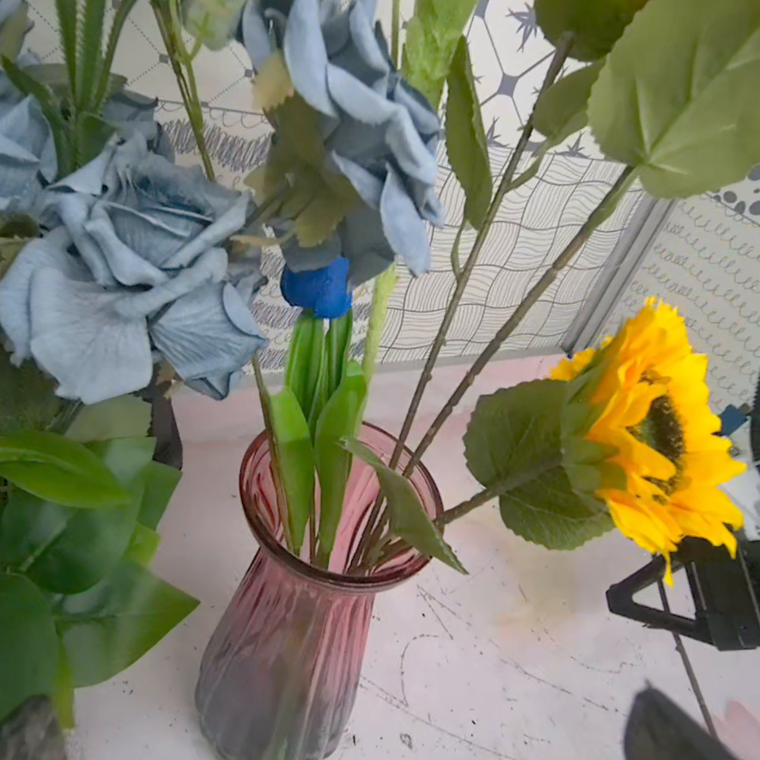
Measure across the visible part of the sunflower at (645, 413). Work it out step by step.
Real span ≈ 6.5 cm
Edges: (617, 334), (688, 535)
Span in the image = sqrt((688 - 617)^2 + (535 - 334)^2) = 213 px
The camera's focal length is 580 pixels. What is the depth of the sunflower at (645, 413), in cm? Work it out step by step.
Depth = focal length * real span / span in the image = 580 * 6.5 / 213 = 17.7 cm
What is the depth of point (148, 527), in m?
0.238
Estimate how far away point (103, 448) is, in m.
0.213
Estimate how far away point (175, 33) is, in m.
0.207
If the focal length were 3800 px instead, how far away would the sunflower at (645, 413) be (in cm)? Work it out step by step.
Depth = focal length * real span / span in the image = 3800 * 6.5 / 213 = 116.0 cm
